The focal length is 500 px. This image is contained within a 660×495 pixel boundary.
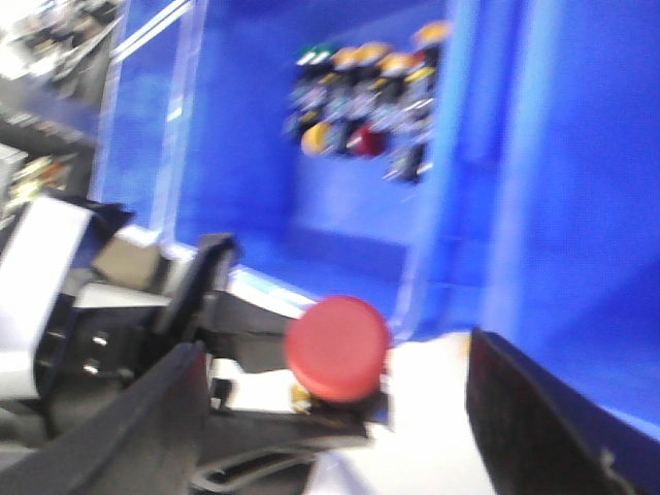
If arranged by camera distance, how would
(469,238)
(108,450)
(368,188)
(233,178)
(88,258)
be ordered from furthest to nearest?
(233,178)
(368,188)
(469,238)
(88,258)
(108,450)

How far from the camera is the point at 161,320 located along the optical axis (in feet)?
0.69

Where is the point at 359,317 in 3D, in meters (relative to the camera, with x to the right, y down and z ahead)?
(0.009, 0.029, 0.181)

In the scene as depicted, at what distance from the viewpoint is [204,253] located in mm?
234

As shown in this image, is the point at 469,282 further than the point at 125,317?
Yes

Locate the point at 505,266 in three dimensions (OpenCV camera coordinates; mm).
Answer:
(72, 13, 214)

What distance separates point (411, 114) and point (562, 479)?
0.42m

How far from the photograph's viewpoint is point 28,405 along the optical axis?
0.20m

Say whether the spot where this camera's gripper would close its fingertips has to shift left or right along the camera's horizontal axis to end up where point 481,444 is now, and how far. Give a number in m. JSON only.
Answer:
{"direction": "right", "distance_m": 0.031}

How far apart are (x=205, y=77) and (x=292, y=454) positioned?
50.1cm

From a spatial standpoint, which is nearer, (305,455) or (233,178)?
(305,455)

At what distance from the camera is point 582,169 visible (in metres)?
0.23

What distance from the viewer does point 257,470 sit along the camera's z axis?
207 mm

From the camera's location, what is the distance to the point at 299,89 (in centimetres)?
63.7

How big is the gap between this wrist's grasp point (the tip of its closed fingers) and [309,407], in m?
0.09

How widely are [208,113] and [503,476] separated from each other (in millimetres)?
574

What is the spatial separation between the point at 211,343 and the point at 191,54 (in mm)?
472

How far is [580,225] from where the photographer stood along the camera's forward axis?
235 millimetres

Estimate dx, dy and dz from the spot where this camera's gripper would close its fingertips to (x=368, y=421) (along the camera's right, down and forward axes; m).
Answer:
(0.013, 0.042, 0.085)

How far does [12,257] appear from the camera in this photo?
0.19 meters

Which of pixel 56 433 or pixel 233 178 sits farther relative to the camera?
pixel 233 178

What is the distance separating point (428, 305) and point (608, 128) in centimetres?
12.3

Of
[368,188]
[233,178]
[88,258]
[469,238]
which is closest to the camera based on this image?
[88,258]

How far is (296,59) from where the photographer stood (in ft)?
2.12

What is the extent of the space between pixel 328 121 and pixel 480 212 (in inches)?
12.97

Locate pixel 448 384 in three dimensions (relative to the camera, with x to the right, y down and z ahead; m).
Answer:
(0.094, 0.121, 0.417)

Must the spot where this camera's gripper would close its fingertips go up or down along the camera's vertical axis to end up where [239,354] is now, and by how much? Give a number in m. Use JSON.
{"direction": "down", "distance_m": 0.021}
